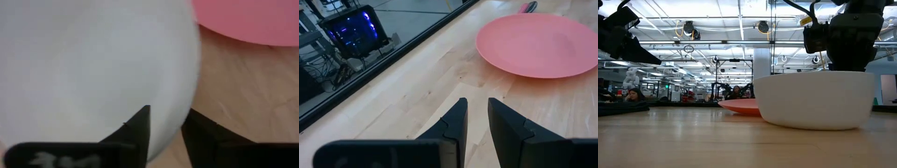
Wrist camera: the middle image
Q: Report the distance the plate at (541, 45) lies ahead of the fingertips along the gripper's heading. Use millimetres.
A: The approach depth from the fingertips to the plate at (541, 45) is about 282 mm.
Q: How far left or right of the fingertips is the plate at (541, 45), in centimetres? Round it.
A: Measured left/right from the fingertips, the plate at (541, 45) sits 17 cm to the right.
